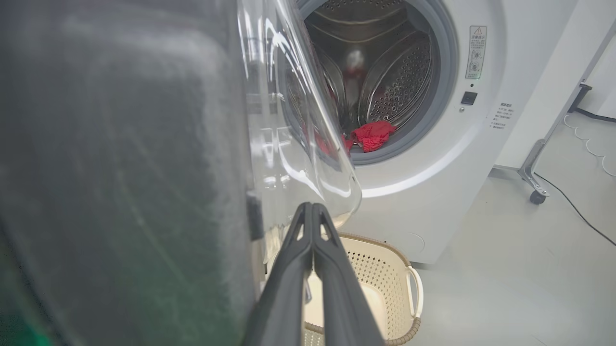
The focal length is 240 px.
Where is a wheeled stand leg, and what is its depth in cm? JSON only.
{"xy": [540, 193], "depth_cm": 87.5}
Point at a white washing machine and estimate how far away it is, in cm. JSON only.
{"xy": [475, 43], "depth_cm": 33.3}
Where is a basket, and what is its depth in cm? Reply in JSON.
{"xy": [383, 269], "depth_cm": 50.2}
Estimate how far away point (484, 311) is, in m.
0.524
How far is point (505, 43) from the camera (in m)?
0.322
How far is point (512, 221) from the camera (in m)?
0.801
